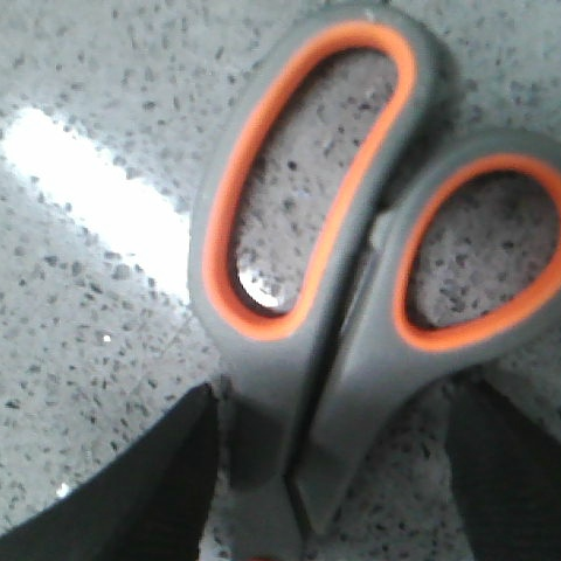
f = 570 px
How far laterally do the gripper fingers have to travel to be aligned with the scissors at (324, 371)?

Left by 0.4 cm

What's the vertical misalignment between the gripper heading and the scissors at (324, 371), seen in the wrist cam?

Up by 1.0 cm

